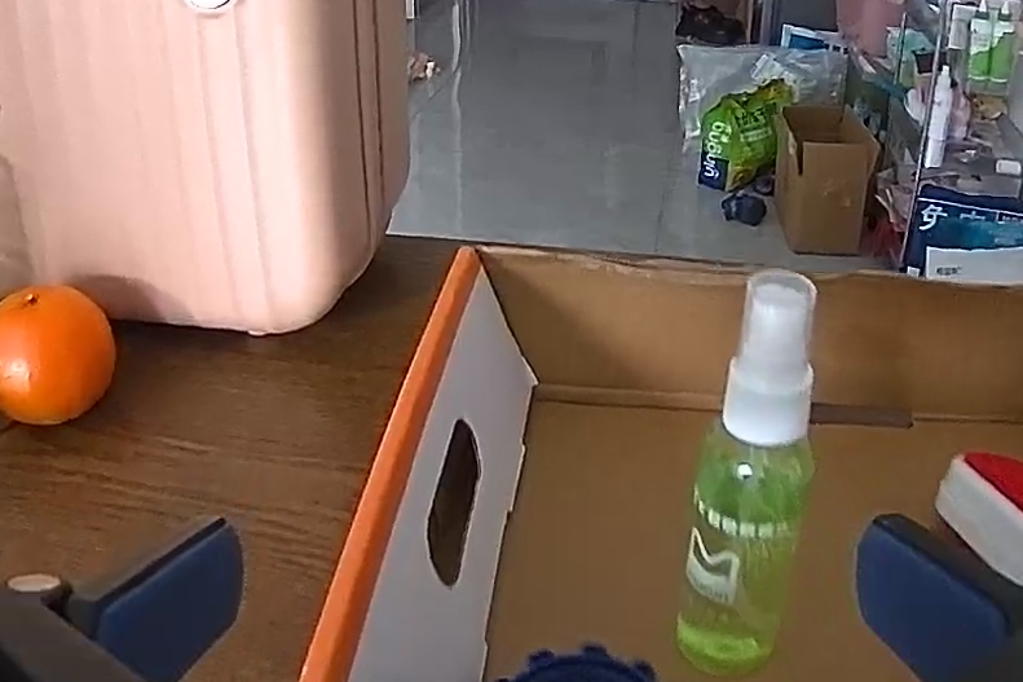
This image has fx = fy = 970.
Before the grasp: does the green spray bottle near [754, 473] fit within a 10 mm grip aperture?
No.

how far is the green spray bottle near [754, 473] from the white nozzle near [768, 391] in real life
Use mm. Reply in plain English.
The white nozzle near [768, 391] and the green spray bottle near [754, 473] are 24 mm apart.

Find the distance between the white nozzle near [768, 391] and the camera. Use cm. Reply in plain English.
The z-distance from the camera to the white nozzle near [768, 391] is 23.8 cm.

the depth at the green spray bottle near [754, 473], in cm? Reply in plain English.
Measured from the camera, the green spray bottle near [754, 473] is 24.6 cm away.

